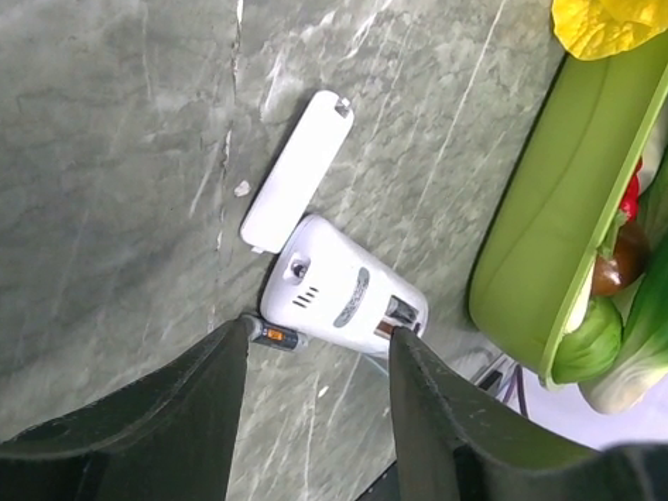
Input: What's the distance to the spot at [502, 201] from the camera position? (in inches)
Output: 16.8 in
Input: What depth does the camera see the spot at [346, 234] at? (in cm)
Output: 25.4 cm
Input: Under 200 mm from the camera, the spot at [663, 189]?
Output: no
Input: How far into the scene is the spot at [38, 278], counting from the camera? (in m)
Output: 0.139 m
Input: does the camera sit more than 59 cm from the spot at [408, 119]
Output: no
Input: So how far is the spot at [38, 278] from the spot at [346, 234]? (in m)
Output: 0.141 m
